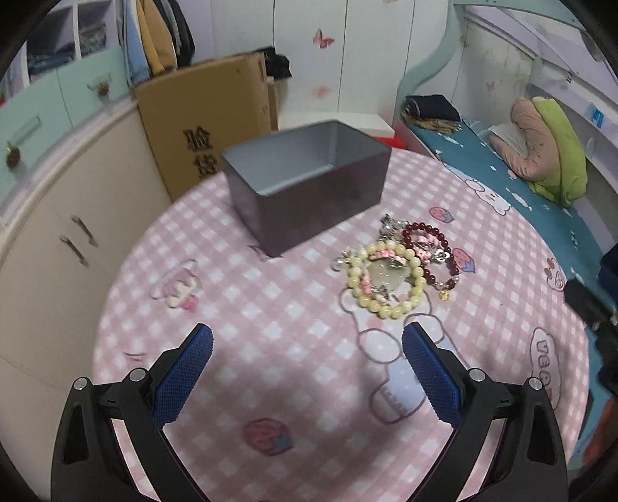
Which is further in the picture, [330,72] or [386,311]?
[330,72]

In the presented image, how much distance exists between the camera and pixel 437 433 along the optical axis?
117 mm

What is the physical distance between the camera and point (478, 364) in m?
0.145

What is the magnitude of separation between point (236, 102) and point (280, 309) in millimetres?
746

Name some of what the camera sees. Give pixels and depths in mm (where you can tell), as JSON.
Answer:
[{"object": "open grey metal box", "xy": [309, 185], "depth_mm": 176}, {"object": "cardboard carton", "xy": [208, 128], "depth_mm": 695}, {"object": "pink checked cloth", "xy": [270, 328], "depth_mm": 171}, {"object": "pale yellow bead bracelet", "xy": [386, 284]}, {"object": "dark red bead bracelet", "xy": [432, 243]}]

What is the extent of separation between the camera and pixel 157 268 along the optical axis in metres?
0.203

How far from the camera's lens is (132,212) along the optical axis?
66.7cm

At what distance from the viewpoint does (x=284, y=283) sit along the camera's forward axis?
19.5 centimetres

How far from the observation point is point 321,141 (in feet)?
0.869

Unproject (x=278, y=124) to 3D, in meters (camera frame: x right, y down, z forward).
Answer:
(-0.177, -0.740, 1.159)

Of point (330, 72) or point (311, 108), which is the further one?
point (311, 108)

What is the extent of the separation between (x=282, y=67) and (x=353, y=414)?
1351mm

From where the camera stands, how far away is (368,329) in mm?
170

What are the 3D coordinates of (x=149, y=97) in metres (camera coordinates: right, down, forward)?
(-0.562, -0.562, 0.545)

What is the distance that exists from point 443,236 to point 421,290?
72 millimetres

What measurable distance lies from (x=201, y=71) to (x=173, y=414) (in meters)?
0.839

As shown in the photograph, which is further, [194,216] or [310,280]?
[194,216]

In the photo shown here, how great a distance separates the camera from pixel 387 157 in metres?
0.208
